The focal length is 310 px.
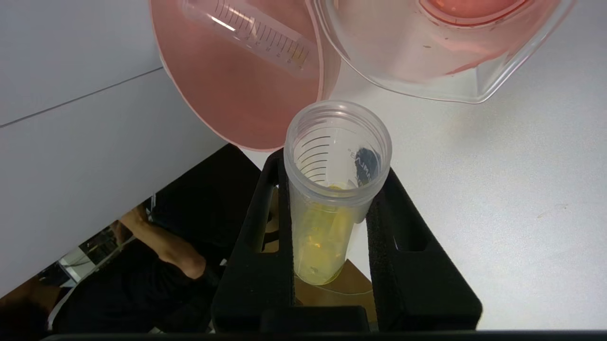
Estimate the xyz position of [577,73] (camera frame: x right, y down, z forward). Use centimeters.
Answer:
(15.3, -5.2, 16.7)

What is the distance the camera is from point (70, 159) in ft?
1.303

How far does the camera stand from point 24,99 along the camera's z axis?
28.2 centimetres

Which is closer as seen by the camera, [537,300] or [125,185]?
[537,300]

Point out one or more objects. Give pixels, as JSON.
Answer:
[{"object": "beaker", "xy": [440, 61]}, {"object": "clear graduated tube", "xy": [251, 31]}]

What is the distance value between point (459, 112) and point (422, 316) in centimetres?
18.8

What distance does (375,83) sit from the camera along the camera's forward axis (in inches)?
4.76

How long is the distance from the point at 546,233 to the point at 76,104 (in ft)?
1.506

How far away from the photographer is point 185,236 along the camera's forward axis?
0.904 m

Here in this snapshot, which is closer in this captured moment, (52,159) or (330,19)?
(330,19)

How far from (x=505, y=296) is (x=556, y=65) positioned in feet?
0.686

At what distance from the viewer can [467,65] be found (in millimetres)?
118

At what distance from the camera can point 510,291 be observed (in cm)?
27.1

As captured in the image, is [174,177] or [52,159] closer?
[52,159]

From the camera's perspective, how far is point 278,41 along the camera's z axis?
23.1 cm

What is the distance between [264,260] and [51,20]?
0.965 ft

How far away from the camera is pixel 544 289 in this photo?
24.9 cm

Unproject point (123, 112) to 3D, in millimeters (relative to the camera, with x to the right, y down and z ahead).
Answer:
(-238, -76, 409)
